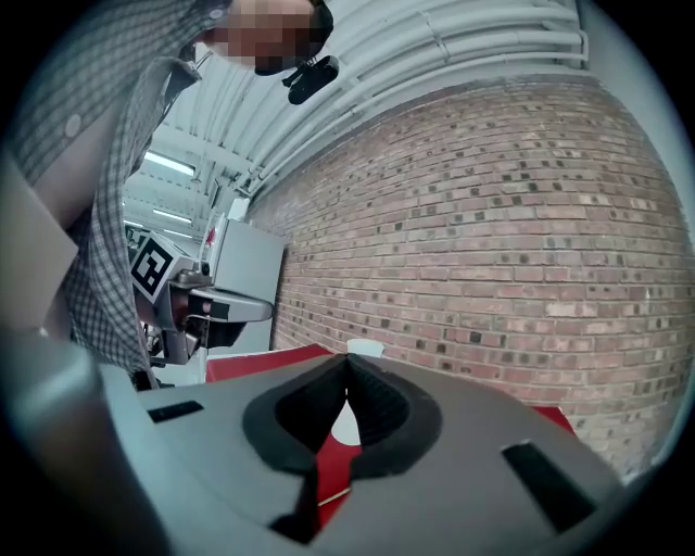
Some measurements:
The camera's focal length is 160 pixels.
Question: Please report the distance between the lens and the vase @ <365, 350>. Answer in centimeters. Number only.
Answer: 32.1

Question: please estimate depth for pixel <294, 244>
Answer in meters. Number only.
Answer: 1.362

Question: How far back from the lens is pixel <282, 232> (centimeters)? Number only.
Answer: 156.7

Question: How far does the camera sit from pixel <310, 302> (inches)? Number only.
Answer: 43.4

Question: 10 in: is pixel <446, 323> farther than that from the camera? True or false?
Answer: true

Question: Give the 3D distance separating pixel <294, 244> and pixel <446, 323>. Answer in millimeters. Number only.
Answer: 1239

